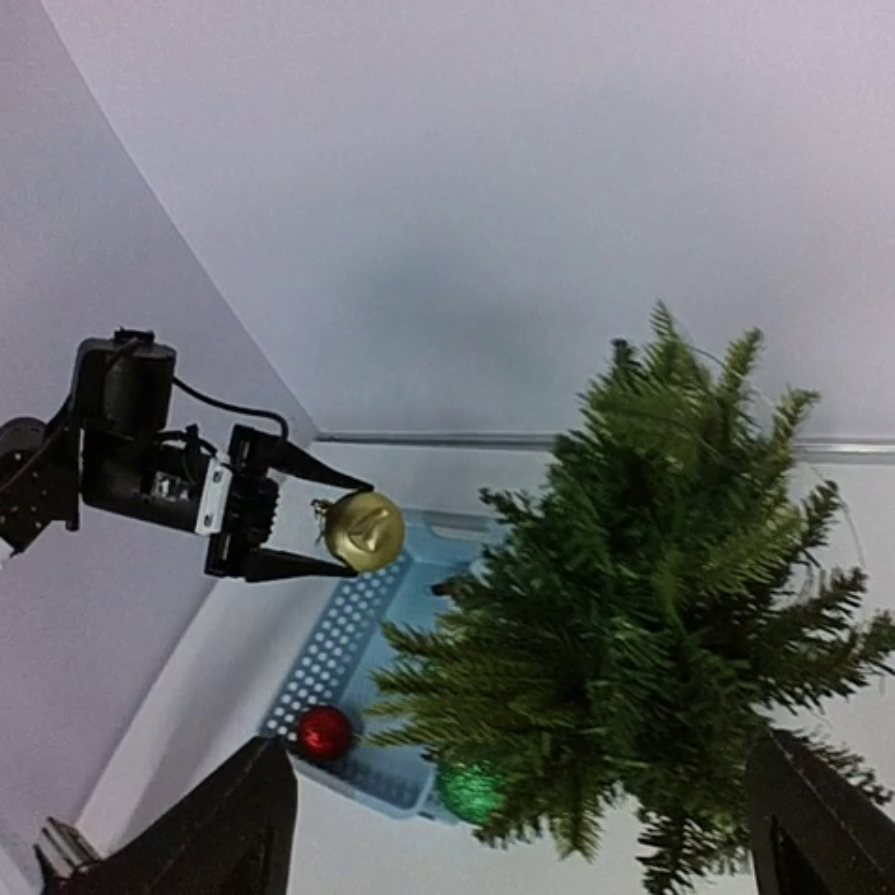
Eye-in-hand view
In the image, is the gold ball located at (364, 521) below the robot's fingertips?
No.

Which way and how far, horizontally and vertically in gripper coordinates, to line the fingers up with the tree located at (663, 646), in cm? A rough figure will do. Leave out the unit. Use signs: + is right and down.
5, 8

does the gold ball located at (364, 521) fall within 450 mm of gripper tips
Yes.

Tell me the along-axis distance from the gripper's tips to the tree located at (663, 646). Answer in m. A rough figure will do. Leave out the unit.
0.11

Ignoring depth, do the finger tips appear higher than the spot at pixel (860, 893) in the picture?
Yes.

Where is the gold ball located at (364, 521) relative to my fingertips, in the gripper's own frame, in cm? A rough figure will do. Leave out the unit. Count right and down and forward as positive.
-10, 14, 29

